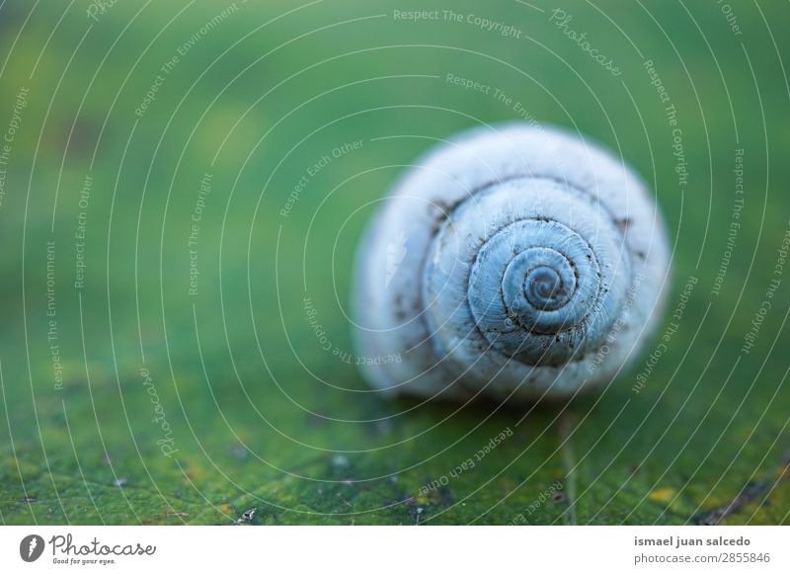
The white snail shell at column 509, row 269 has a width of 0.015 m.
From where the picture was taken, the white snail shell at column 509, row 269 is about 0.046 m away.
